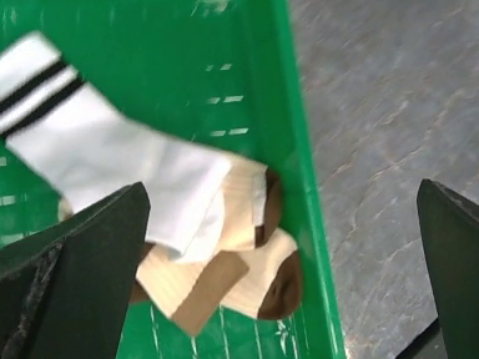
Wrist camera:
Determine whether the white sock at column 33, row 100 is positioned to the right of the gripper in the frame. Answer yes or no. no
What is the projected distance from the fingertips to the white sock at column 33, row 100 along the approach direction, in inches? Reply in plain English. Moving straight along its axis, the tool tip reaches the level of the white sock at column 33, row 100 after 6.0 in.
